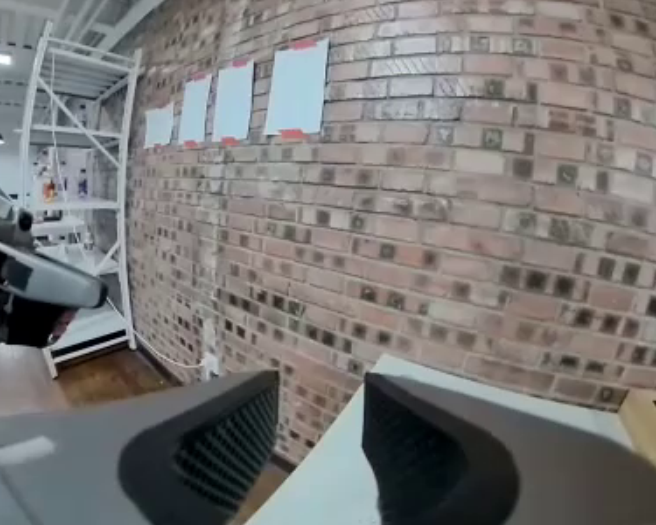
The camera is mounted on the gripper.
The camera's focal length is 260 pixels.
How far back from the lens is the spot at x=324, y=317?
0.805 m
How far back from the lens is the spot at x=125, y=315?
1.525 m
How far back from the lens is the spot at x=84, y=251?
1.378 m
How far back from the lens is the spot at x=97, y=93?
1.405 m
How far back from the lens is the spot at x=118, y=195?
1.313 m
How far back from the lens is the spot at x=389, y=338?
0.713 m
